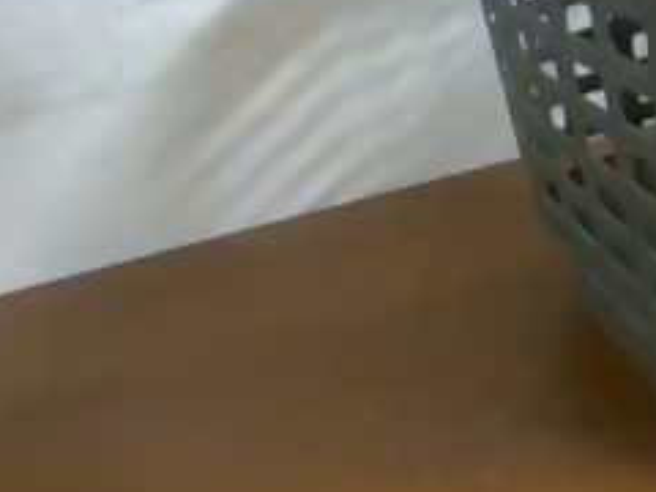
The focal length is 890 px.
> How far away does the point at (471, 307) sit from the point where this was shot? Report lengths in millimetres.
471
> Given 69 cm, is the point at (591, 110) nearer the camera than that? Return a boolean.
true
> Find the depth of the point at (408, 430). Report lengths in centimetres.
39.1
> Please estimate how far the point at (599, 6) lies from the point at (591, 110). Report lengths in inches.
1.8
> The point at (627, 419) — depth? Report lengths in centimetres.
36.5
